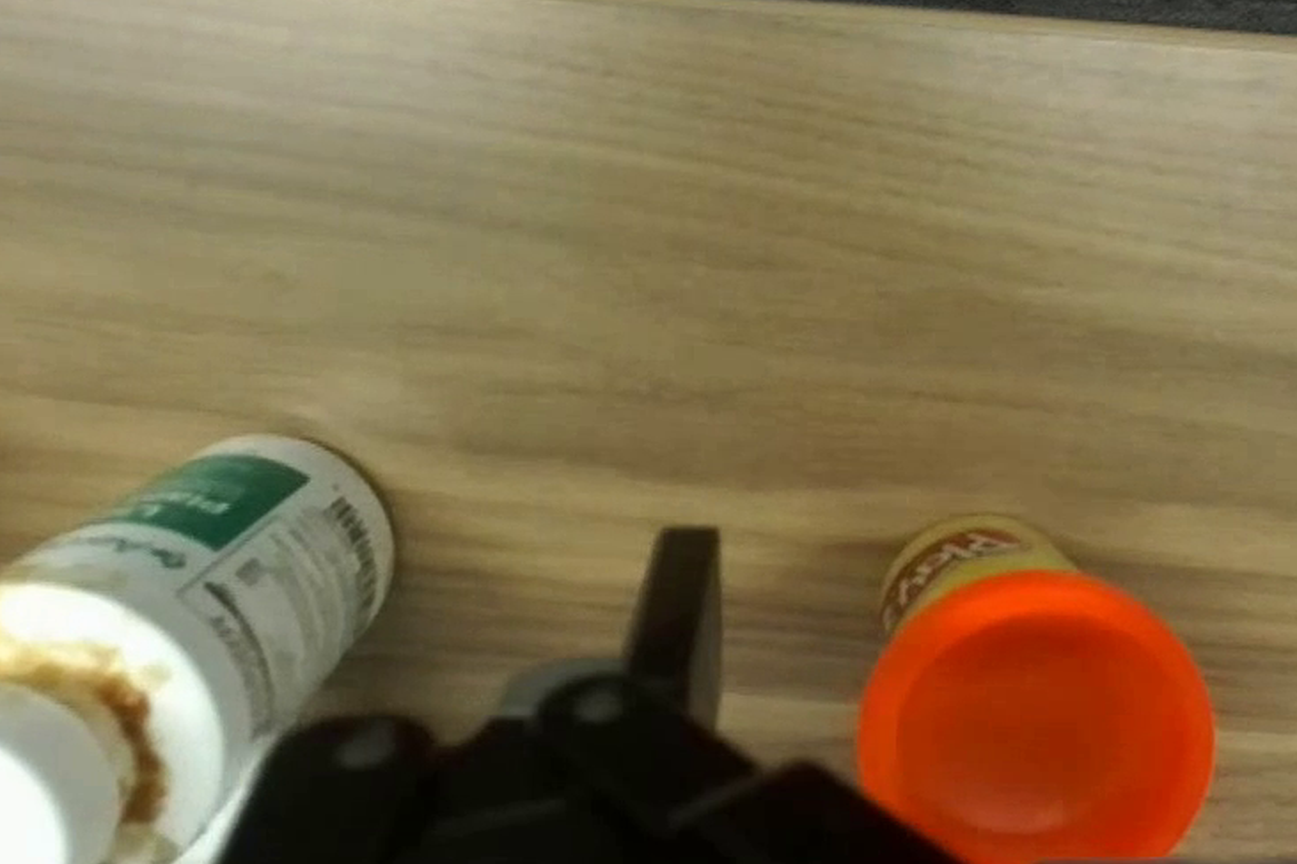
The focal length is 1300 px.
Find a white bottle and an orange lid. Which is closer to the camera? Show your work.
White bottle: at (91, 687), depth ≈ 15.2 cm
Orange lid: at (1038, 719), depth ≈ 18.5 cm
Depths: 15.2 < 18.5
Answer: white bottle
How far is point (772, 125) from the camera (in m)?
0.218
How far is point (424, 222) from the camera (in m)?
0.219
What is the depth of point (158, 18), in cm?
21.1
